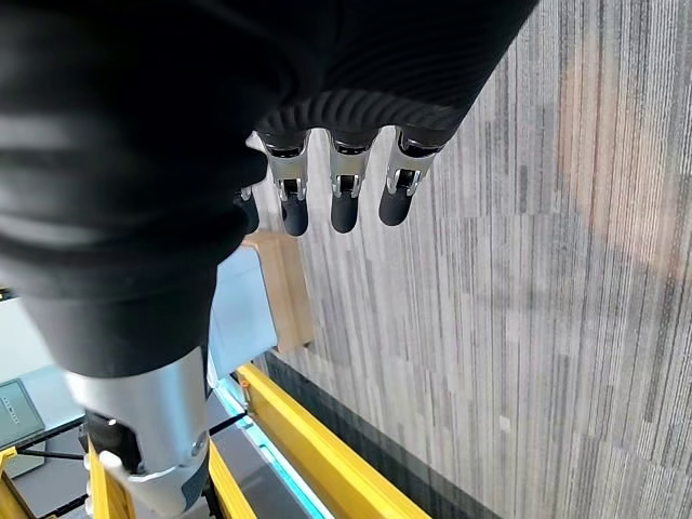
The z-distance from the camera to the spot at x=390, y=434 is 100.0 cm.
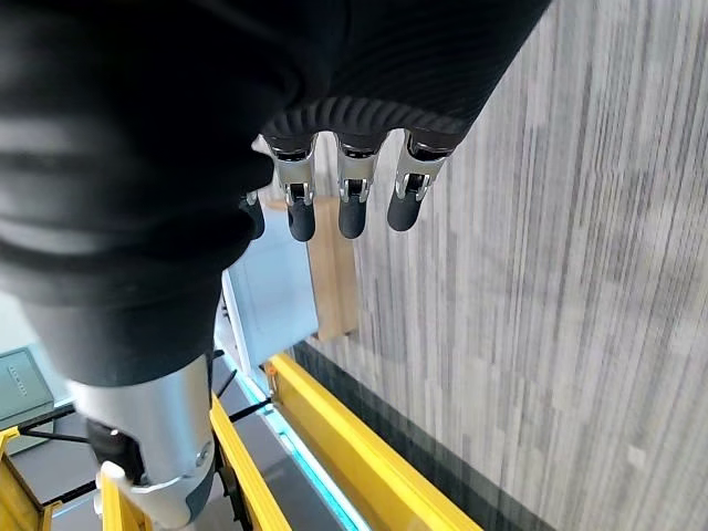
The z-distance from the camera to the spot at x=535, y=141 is 48.1 cm.
